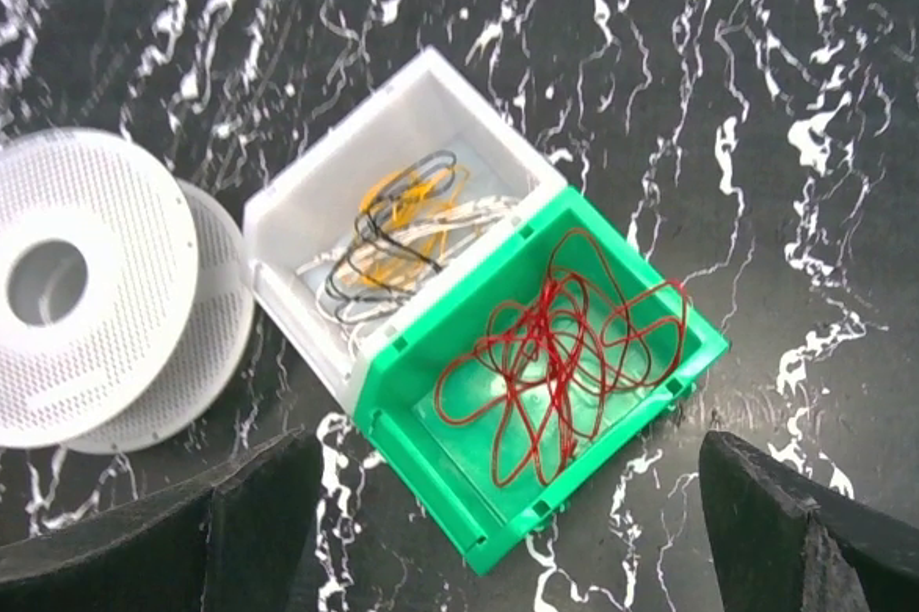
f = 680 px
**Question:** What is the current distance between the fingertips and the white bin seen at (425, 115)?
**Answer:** 0.322 m

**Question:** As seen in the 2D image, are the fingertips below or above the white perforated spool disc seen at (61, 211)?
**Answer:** Below

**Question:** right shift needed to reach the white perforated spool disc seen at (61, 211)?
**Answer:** Nope

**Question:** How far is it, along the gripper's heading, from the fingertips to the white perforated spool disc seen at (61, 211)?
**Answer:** 0.260 m

